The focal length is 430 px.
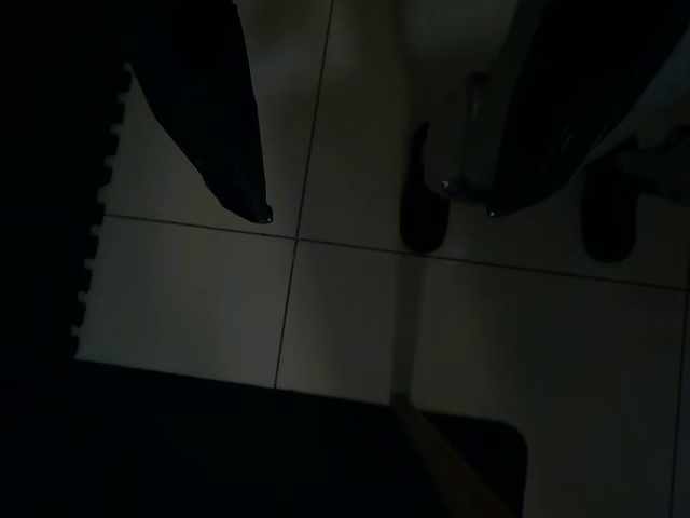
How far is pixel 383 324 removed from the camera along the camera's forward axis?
2.158 ft

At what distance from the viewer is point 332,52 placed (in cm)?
68.6

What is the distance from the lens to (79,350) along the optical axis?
0.687 metres

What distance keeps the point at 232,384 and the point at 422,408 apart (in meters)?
0.296

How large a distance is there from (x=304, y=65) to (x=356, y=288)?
1.218 ft

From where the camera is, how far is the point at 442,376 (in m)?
0.648

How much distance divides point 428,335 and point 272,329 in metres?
0.243

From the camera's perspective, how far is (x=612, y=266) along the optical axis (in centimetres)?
63.5

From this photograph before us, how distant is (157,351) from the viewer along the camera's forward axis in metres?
0.680

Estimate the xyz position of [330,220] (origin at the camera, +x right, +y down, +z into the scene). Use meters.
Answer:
(-0.023, -0.072, 0.675)

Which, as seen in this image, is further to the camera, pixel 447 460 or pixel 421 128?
pixel 421 128

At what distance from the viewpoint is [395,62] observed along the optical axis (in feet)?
2.218

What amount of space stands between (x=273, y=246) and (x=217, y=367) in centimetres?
21.1

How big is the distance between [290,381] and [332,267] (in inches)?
7.47

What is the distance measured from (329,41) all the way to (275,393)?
1.863 ft

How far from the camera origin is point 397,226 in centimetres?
66.6

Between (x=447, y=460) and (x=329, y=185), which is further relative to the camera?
(x=329, y=185)

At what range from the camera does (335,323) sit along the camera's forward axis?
0.664m

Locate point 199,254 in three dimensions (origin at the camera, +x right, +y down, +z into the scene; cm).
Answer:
(-23.4, -2.0, 68.8)

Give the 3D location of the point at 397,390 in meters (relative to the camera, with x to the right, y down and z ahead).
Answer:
(0.080, 0.189, 0.652)

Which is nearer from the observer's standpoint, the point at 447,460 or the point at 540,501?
the point at 447,460
